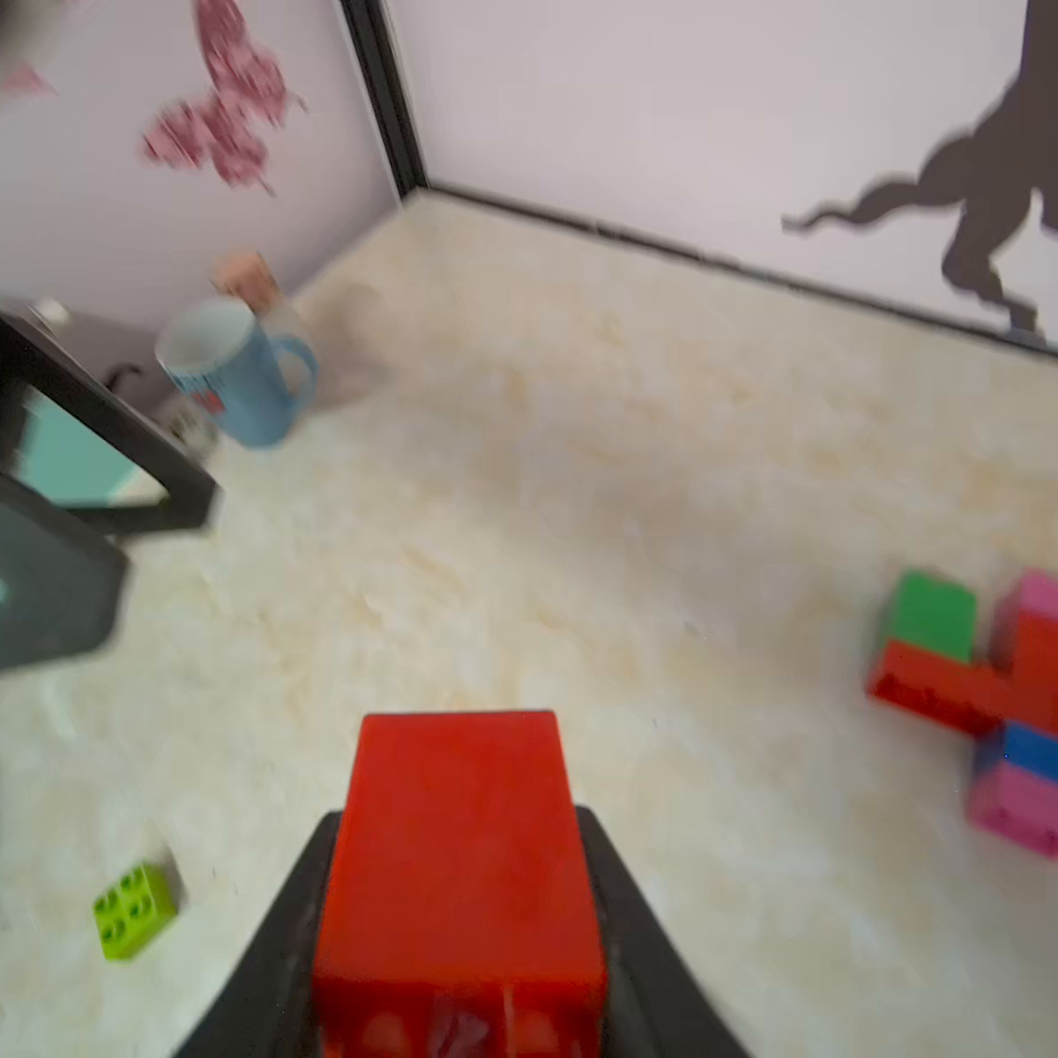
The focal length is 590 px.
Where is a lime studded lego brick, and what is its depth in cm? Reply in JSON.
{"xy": [132, 909], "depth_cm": 32.1}
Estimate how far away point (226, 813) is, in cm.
35.9
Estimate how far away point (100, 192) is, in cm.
55.5
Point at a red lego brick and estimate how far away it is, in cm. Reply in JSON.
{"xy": [461, 960], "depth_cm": 6.4}
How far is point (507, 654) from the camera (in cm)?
37.2
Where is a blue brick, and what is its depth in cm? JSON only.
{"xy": [1020, 743], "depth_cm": 25.8}
